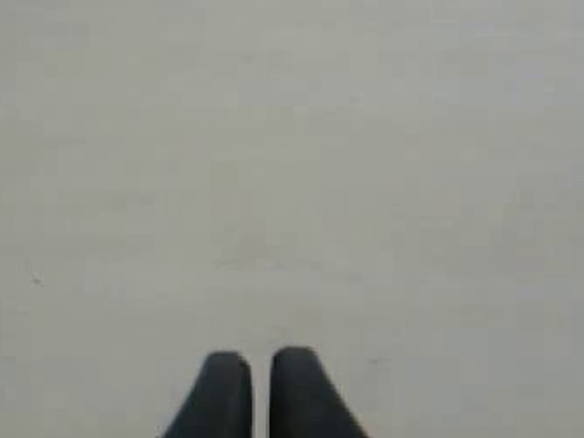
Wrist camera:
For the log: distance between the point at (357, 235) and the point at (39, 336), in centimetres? Just about 15.0 cm.
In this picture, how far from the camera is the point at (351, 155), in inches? Its depth is about 18.0 in.
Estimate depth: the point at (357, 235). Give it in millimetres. Around 405 mm.
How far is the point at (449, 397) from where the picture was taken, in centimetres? Close to 33.2 cm.
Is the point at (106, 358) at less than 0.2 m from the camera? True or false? False
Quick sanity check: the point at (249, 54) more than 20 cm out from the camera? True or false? True
